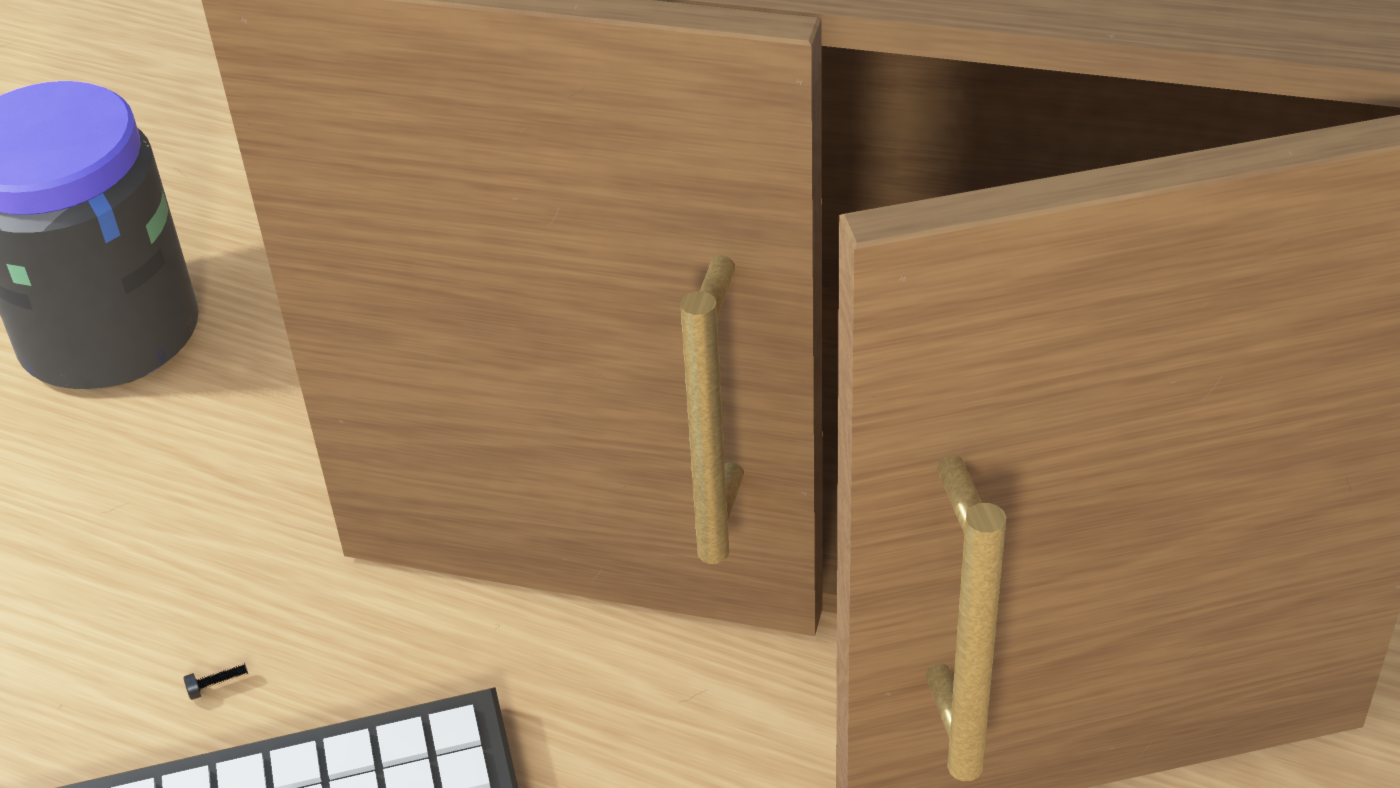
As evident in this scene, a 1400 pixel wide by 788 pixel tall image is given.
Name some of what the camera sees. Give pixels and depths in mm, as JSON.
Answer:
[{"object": "bolt", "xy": [210, 680], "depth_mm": 740}]

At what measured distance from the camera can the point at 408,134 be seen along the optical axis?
62.3 centimetres

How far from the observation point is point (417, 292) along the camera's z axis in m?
0.67

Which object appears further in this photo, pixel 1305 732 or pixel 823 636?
pixel 823 636

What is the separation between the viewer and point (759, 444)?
0.68 meters

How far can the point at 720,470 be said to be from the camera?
2.122 feet

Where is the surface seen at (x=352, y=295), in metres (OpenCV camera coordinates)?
(-0.119, -0.034, 0.681)

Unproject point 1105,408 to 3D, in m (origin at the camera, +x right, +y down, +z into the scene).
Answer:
(0.115, 0.004, 0.559)

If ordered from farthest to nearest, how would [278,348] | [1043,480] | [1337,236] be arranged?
[278,348] > [1043,480] > [1337,236]

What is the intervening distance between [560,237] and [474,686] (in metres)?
0.19

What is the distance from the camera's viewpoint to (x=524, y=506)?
0.74 m

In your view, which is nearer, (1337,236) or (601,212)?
(1337,236)

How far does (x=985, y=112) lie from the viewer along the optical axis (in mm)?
791

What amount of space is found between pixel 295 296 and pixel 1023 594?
0.887ft

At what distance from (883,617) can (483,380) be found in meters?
0.18

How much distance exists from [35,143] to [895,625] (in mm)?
424

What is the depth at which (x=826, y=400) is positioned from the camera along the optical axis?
2.710 feet

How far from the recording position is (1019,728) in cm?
65.9
